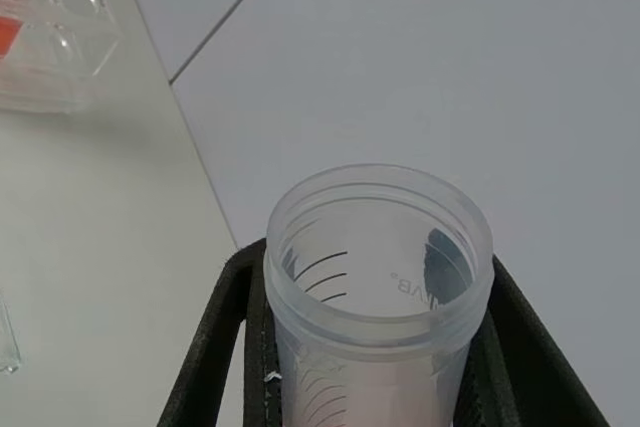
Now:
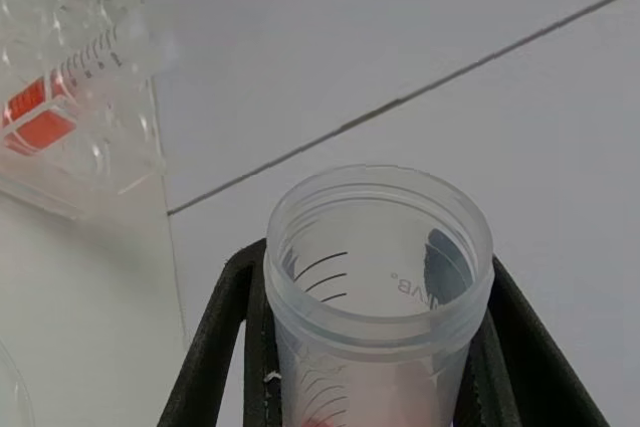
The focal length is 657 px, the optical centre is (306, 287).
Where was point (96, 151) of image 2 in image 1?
[63, 40]
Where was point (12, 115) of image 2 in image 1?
out of view
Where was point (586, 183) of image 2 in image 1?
out of view
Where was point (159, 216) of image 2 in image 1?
[159, 87]
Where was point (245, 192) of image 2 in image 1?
[226, 35]
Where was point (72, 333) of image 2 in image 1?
[95, 216]
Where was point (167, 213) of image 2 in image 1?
[168, 82]
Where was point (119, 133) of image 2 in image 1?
[64, 14]
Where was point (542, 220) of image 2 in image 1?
out of view
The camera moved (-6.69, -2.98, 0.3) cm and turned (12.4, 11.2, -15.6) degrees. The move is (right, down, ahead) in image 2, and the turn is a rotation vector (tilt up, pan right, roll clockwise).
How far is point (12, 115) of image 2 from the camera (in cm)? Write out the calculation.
Match in image 1: out of view, so can't triangulate
Estimated depth ≈ 33.5 cm
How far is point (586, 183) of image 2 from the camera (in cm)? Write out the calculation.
Match in image 1: out of view, so can't triangulate
Estimated depth ≈ 36.0 cm
